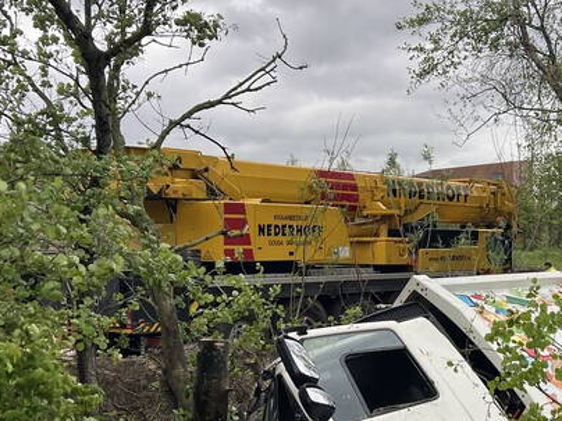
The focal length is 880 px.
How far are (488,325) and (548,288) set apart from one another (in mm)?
1348

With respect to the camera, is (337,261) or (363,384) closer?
(363,384)

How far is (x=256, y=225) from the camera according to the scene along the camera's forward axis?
45.3ft

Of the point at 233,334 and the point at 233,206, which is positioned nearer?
the point at 233,334

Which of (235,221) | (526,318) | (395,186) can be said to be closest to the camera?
(526,318)

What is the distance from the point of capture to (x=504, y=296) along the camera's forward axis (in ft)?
20.7

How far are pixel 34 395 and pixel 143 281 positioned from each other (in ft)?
4.45

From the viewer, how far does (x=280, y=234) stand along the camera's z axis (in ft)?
46.2

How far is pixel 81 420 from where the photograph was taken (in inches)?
195

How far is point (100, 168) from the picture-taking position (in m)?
6.34

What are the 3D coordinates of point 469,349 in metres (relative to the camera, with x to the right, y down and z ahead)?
(1.26, 0.93, 5.78)

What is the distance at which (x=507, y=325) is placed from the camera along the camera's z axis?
4240 mm

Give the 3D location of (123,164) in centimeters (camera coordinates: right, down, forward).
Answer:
(-113, -32, 661)

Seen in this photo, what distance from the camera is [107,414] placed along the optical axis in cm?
772

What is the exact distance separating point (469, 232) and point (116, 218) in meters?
13.4

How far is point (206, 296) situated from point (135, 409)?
310cm

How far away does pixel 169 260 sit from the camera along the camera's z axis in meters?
5.15

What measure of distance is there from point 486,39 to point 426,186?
3.00 m

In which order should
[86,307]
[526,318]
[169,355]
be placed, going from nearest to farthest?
[526,318]
[86,307]
[169,355]

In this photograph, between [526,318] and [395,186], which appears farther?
[395,186]

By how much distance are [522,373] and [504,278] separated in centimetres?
225

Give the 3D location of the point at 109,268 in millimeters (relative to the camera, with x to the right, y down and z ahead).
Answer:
(-853, 300, 4574)

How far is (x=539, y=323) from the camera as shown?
4146 mm
